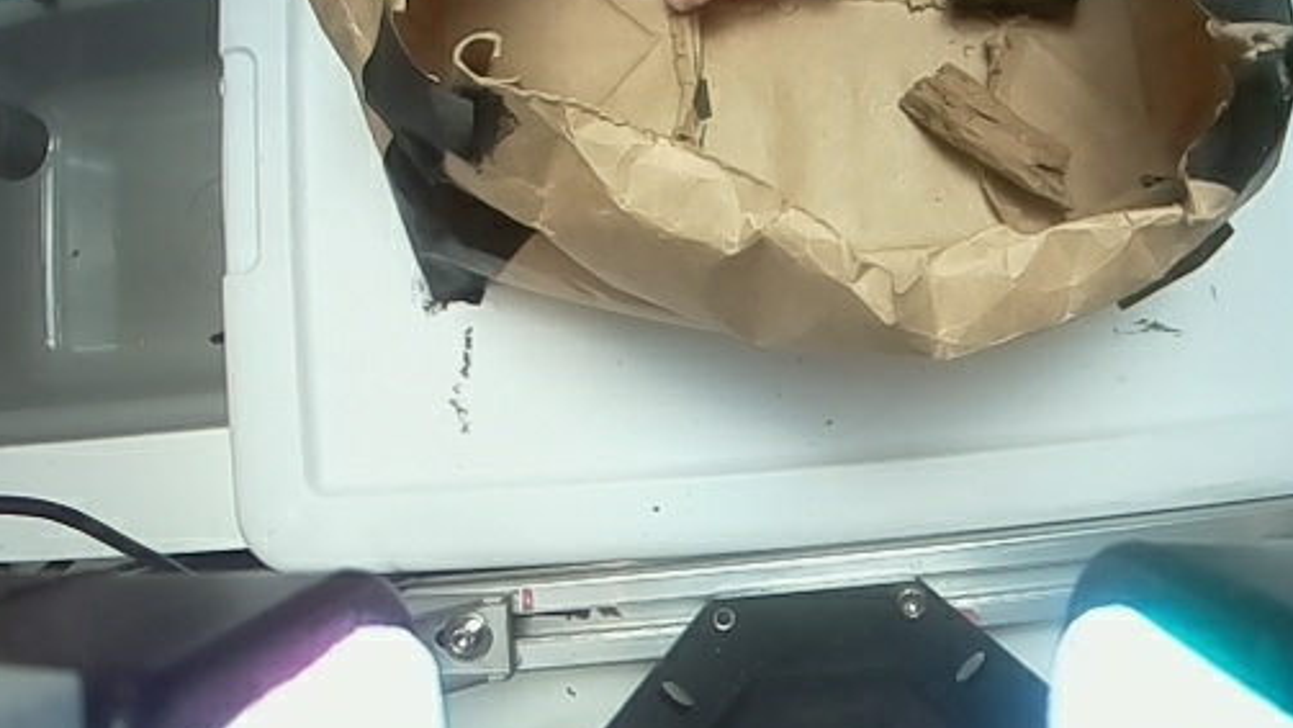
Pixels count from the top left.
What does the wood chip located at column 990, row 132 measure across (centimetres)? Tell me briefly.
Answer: 2.2 centimetres or so.
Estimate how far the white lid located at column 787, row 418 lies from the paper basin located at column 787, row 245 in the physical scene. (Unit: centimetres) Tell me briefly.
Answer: Roughly 12.0 centimetres.
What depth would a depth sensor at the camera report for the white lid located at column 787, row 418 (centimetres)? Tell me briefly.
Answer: Close to 29.7 centimetres.
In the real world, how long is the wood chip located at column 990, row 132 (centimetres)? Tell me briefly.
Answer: Around 6.4 centimetres, longest side.
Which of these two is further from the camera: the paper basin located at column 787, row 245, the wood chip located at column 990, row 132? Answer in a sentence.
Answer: The wood chip is more distant.
